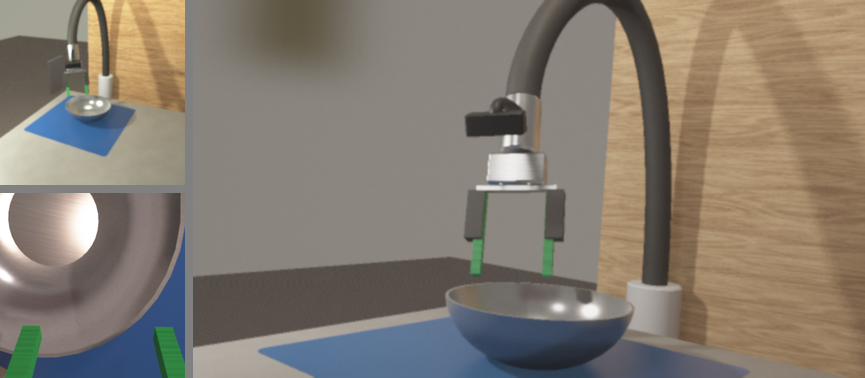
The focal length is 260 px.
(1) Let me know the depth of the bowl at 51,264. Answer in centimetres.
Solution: Around 22.5 centimeters
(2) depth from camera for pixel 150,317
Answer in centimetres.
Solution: Around 23.1 centimeters
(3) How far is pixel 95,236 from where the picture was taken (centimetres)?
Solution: Around 21.6 centimeters
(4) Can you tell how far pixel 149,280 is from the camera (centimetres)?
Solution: Around 17.8 centimeters
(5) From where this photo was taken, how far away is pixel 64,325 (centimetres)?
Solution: Around 20.5 centimeters
